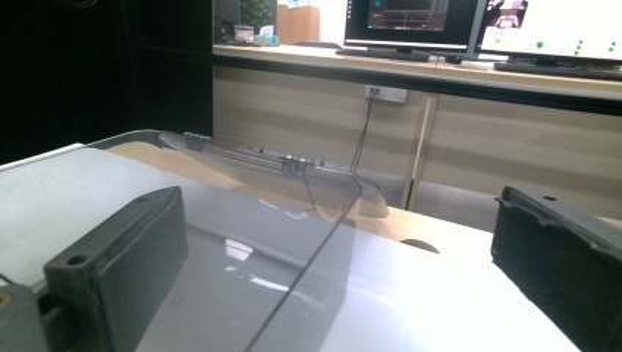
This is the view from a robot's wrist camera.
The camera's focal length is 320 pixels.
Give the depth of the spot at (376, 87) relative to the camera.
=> Approximately 1320 mm.
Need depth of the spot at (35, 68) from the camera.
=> Its depth is about 1086 mm.
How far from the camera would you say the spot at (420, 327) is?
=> Its depth is about 234 mm.
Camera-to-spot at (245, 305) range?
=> 244 mm, roughly.
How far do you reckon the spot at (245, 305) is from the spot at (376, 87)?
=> Roughly 1216 mm in a straight line.
